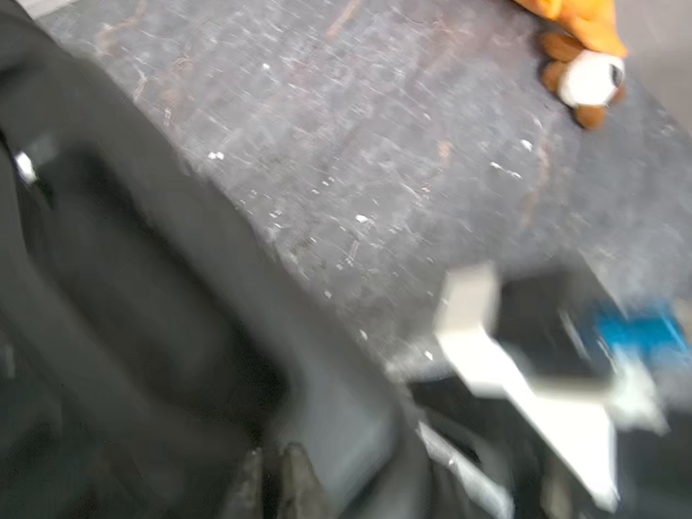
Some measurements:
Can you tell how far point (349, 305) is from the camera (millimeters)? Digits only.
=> 342
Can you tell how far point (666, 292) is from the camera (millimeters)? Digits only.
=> 458
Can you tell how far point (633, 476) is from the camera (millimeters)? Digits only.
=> 162
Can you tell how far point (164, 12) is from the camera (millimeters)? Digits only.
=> 356
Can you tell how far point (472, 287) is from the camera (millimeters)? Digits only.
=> 147
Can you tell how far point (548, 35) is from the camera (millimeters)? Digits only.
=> 483
